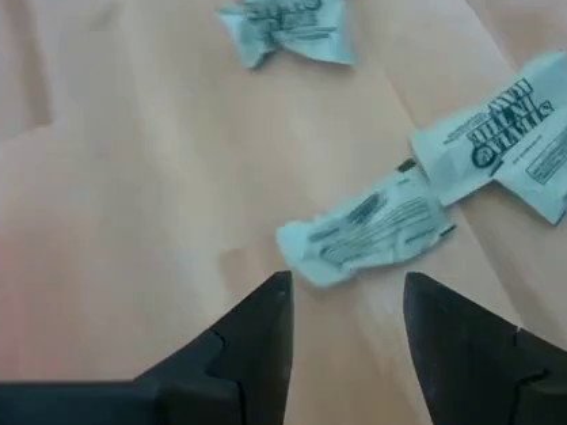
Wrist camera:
tool tip to the packet at [389, 224] (millimetres): 45
